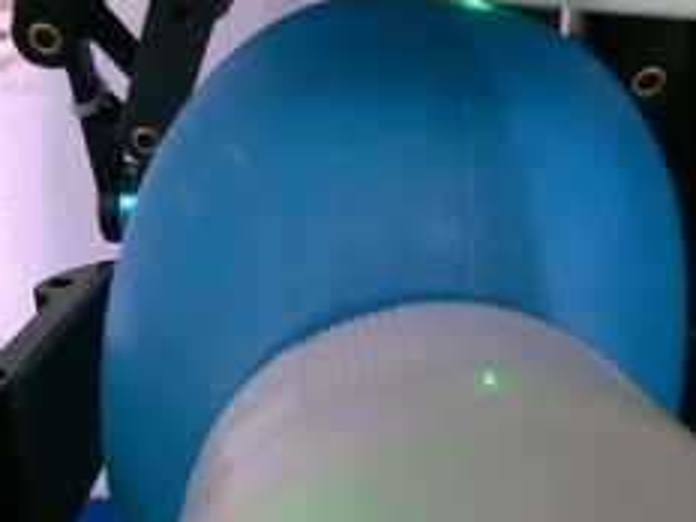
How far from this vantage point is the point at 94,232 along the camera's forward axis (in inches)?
11.20

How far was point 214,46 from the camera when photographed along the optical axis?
27.1 cm

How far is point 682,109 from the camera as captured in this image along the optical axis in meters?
0.36

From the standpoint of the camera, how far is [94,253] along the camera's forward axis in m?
0.29

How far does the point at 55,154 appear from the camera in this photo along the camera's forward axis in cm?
27.5

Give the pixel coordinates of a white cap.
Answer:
[484,499]

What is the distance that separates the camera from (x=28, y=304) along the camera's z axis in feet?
0.95

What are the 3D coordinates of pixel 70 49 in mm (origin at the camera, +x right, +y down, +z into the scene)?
(-47, -36, 107)

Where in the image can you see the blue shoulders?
(409,199)

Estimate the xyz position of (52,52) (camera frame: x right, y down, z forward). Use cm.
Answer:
(-5.0, -3.5, 10.7)

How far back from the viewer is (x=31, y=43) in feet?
0.35

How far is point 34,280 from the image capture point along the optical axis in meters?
0.29
